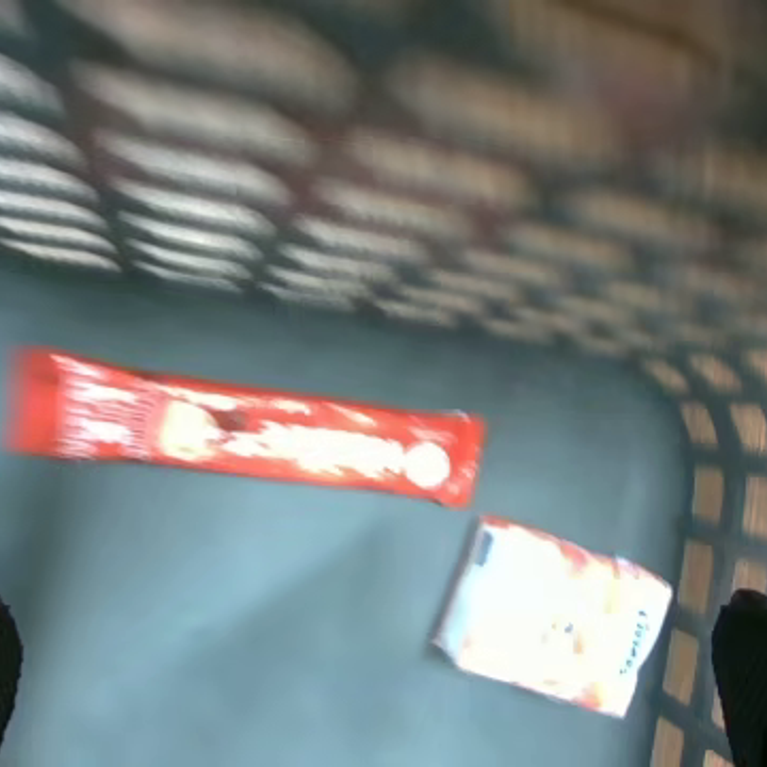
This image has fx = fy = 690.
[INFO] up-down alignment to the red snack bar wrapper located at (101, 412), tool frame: Down: 3cm
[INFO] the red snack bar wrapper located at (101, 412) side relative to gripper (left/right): Left
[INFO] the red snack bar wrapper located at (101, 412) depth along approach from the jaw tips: 12cm
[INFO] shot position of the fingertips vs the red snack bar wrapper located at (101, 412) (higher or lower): Lower
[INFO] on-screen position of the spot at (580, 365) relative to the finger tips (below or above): Above
